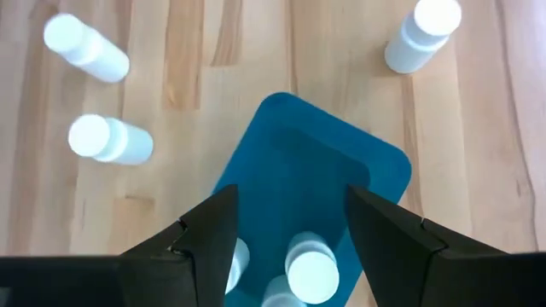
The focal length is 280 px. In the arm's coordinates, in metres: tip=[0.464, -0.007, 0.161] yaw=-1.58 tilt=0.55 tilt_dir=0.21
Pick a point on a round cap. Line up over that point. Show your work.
Round cap: at (313, 273)
Spot straight below the gripper: (304, 201)
Error right in the image ≈ 0.006 m
Error up in the image ≈ -0.047 m
Image right, in the arm's axes = (cos(yaw), sin(yaw)) = (cos(-1.58), sin(-1.58)) = (-0.009, -1.000)
Image up, in the arm's axes = (-sin(yaw), cos(yaw)) = (1.000, -0.009)
Move = error right * image right + error up * image up = 0.006 * (-0.009, -1.000) + (-0.047) * (1.000, -0.009) = (-0.047, -0.006) m
Goal = tip + move = (0.464, -0.007) + (-0.047, -0.006) = (0.417, -0.013) m
Distance to move = sqrt((-0.047)^2 + (-0.006)^2) = 0.047 m
Lined up before the move (within 0.02 m)? 0.047 >= 0.02, so no
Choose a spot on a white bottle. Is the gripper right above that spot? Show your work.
White bottle: at (72, 38)
Spot straight below the gripper: (304, 201)
Error right in the image ≈ -0.198 m
Error up in the image ≈ 0.140 m
Image right, in the arm's axes = (cos(yaw), sin(yaw)) = (cos(-1.58), sin(-1.58)) = (-0.009, -1.000)
Image up, in the arm's axes = (-sin(yaw), cos(yaw)) = (1.000, -0.009)
Move = error right * image right + error up * image up = -0.198 * (-0.009, -1.000) + 0.140 * (1.000, -0.009) = (0.142, 0.197) m
Goal = tip + move = (0.464, -0.007) + (0.142, 0.197) = (0.606, 0.190) m
Distance to move = sqrt(0.142^2 + 0.197^2) = 0.243 m
Lined up (within 0.02 m)? 0.243 >= 0.02, so no
